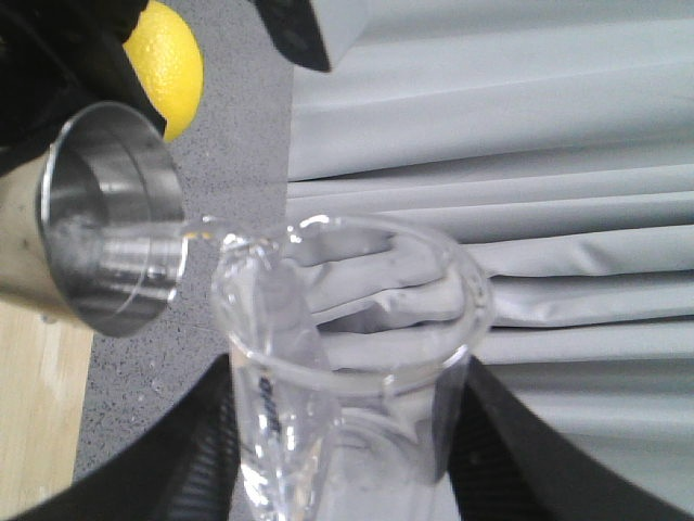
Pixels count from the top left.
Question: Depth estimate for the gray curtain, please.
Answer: 61.9 cm

